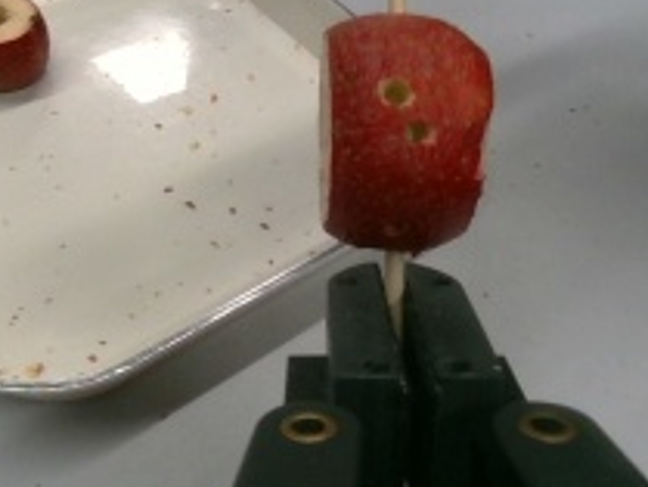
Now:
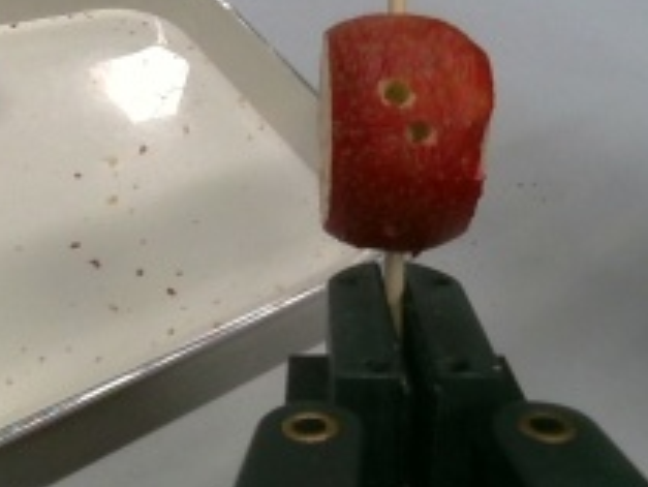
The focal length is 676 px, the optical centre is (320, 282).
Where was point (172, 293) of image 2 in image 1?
[265, 227]
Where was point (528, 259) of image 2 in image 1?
[589, 177]
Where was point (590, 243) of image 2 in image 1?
[646, 159]
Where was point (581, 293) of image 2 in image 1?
[643, 205]
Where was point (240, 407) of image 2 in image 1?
hidden
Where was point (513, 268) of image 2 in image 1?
[576, 187]
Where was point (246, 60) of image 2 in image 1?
[299, 6]
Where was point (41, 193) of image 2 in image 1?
[128, 145]
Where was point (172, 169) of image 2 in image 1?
[244, 114]
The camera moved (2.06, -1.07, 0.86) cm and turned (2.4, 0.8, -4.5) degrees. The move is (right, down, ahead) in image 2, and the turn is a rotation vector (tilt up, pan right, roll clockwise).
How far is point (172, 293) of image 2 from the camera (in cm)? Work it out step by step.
Match in image 1: (265, 227)
Lens distortion: small
Corrected for the turn = (265, 227) rotated by (-2.4, -0.8, 4.5) degrees = (259, 251)
Parallax in x = 259 - 172 = 87 px
Pixels from centre = 259 - 320 = -61 px
Depth = (focal length * move right - pixels from centre * move ahead) / parallax = (676 * 2.06 - (-61) * 0.86) / 87 = (1392.56 - (-52.46)) / 87 = 1445.02 / 87 = 16.6 cm
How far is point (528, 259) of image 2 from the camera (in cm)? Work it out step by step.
Match in image 1: (589, 177)
Lens distortion: small
Corrected for the turn = (589, 177) rotated by (-2.4, -0.8, 4.5) degrees = (583, 227)
Parallax in x = 583 - 528 = 55 px
Pixels from centre = 583 - 320 = 263 px
Depth = (focal length * move right - pixels from centre * move ahead) / parallax = (676 * 2.06 - 263 * 0.86) / 55 = (1392.56 - 226.18) / 55 = 1166.38 / 55 = 21.2 cm
